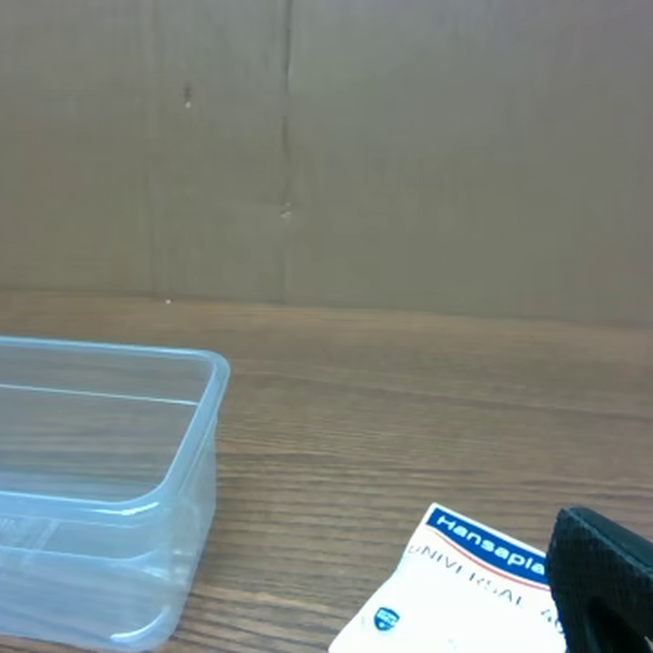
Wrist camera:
1. How much does the wrist need to advance for the fingertips to be even with the packet at pixel <465, 601>, in cm? A rough figure will do.
Around 11 centimetres.
2. Lining up with the packet at pixel <465, 601> — what's the left/right and up/down move for the gripper, in cm? A rough figure will do.
9 centimetres right; 14 centimetres down.
